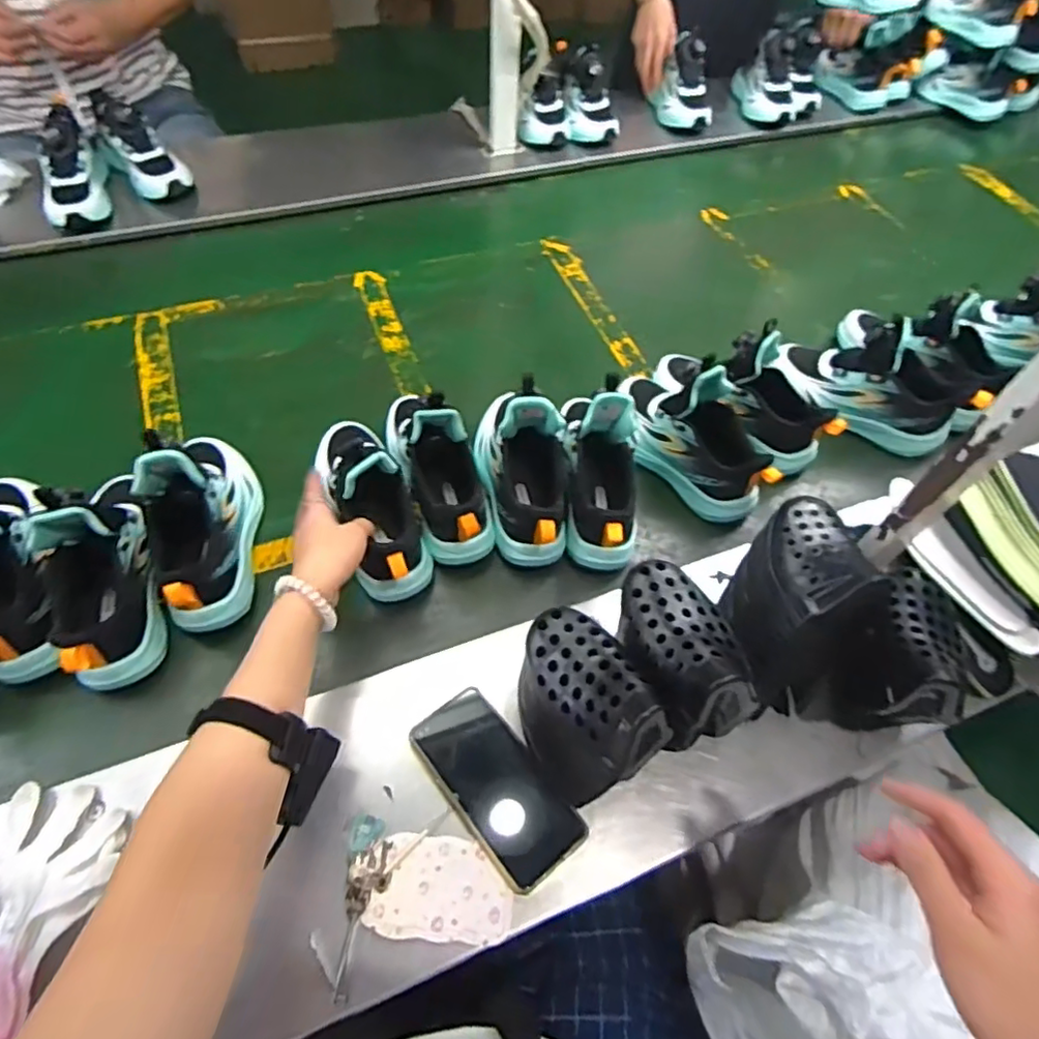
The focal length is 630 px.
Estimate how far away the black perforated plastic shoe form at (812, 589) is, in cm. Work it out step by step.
Edge pixels: (814, 497), (765, 704)
True span ~ 18.8 cm
Span in the image = sqrt((814 - 765)**2 + (704 - 497)**2) = 213 px
Distance = focal length * true span / span in the image = 630 * 18.8 / 213 = 55.6 cm
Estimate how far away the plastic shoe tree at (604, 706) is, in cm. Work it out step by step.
Edge pixels: (534, 620), (636, 773)
True span ~ 14.5 cm
Span in the image = sqrt((636 - 534)**2 + (773 - 620)**2) = 184 px
Distance = focal length * true span / span in the image = 630 * 14.5 / 184 = 49.6 cm
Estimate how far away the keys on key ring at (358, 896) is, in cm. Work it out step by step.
Edge pixels: (360, 817), (341, 1000)
True span ~ 14.2 cm
Span in the image = sqrt((360 - 341)**2 + (1000 - 817)**2) = 184 px
Distance = focal length * true span / span in the image = 630 * 14.2 / 184 = 48.6 cm
